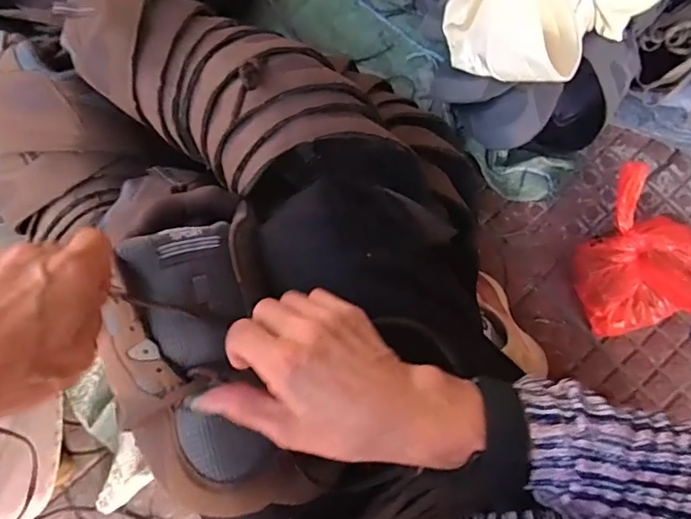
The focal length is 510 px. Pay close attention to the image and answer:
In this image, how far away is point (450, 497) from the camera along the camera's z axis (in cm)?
37.4

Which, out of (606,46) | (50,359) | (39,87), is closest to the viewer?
(50,359)

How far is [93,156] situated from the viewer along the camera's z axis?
48.1 centimetres

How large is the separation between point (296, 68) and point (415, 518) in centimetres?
37.3

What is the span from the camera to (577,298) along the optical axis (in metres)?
0.815

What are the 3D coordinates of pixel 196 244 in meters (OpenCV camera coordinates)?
(-0.102, -0.013, 0.354)

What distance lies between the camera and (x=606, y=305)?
75.8cm

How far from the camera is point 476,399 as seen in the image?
0.292m

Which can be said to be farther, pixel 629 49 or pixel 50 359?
pixel 629 49

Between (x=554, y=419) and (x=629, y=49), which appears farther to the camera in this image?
(x=629, y=49)

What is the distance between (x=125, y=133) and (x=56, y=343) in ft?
1.087

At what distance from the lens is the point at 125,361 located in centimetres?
35.9

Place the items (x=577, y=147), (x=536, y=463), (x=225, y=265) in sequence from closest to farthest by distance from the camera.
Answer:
1. (x=536, y=463)
2. (x=225, y=265)
3. (x=577, y=147)

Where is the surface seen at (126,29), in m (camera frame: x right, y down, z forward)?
(-0.193, -0.204, 0.433)

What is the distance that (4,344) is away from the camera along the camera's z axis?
0.218 metres

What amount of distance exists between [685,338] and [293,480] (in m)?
0.725

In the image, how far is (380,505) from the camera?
381 millimetres

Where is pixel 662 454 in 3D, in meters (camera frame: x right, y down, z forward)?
(0.166, 0.100, 0.278)

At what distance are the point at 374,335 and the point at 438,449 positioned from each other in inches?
2.74

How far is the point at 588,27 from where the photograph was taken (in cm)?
66.8

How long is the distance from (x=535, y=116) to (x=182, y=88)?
1.651 feet

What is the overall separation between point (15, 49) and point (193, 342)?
1.106 feet

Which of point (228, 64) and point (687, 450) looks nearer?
point (687, 450)
